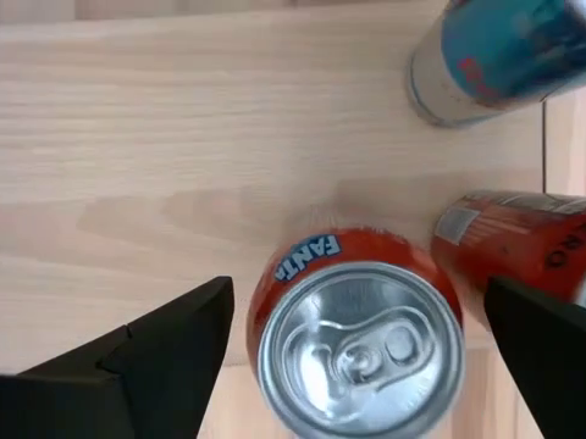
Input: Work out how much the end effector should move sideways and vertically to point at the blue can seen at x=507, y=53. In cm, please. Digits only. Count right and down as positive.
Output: (4.3, -6.1)
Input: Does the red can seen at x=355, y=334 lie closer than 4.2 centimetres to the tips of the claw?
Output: yes
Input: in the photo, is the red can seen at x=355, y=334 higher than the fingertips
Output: no
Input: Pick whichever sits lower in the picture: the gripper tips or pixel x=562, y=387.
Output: pixel x=562, y=387
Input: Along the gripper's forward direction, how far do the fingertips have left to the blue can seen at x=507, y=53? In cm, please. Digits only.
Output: 3.0
